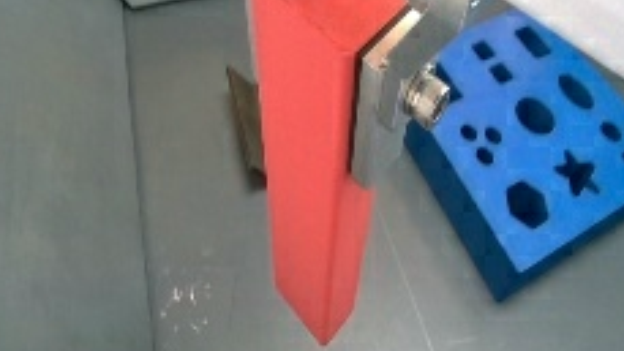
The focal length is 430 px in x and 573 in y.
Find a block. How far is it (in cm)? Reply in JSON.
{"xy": [535, 156], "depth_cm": 44.3}
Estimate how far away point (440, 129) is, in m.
0.46
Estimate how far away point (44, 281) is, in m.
0.34
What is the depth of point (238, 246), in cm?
44.4
